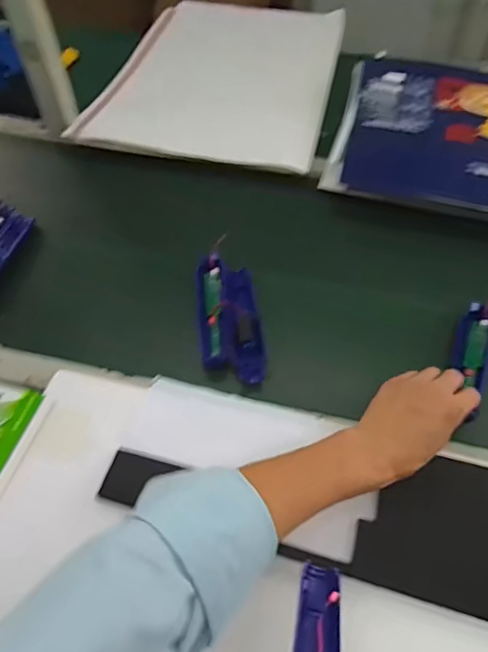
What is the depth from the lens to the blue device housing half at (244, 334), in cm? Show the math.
Edge pixels: (237, 270), (251, 386)
True size parallel to the image plane: about 13.9 cm
Size in pixels = sqrt((251 - 237)^2 + (386 - 270)^2) = 117 px
Focal length: about 490 px
Depth = focal length * true size / size in pixels = 490 * 13.9 / 117 = 58.2 cm
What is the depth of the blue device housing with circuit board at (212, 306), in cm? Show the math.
Edge pixels: (209, 256), (212, 370)
True size parallel to the image plane: about 14.0 cm
Size in pixels = sqrt((212 - 209)^2 + (370 - 256)^2) = 114 px
Depth = focal length * true size / size in pixels = 490 * 14.0 / 114 = 60.2 cm
